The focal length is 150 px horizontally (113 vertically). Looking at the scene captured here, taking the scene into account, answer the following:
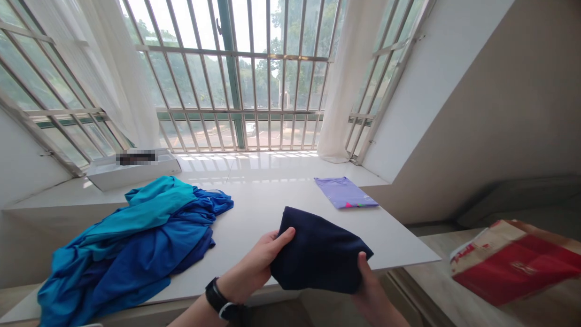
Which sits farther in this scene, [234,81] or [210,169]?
[210,169]

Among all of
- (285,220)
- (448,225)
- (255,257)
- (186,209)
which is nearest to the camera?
(255,257)

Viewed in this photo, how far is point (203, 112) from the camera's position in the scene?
102.5 centimetres

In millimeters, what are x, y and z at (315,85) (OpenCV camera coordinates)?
(177, -735, 1061)

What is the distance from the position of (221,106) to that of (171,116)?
1.205ft

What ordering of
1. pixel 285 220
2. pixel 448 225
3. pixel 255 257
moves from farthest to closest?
1. pixel 448 225
2. pixel 285 220
3. pixel 255 257

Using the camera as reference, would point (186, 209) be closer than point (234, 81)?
Yes

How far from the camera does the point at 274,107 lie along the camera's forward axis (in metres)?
1.097

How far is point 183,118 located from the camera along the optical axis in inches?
40.29

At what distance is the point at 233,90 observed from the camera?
100.5cm

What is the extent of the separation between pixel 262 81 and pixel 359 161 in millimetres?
994

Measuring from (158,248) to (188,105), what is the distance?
3.659 ft

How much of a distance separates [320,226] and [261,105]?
1.104m

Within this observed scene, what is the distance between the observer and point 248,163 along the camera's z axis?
55.01 inches

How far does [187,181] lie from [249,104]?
126.2 cm

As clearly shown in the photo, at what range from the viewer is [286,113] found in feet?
3.809

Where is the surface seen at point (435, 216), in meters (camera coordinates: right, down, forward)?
(1.152, 0.558, 1.222)

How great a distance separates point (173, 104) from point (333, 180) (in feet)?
4.000

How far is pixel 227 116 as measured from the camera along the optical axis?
1103 mm

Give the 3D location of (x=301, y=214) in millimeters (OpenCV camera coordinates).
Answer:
(22, 137, 296)

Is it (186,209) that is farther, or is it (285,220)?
(186,209)

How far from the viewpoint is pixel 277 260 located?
9.93 inches

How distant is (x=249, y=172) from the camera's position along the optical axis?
1496mm
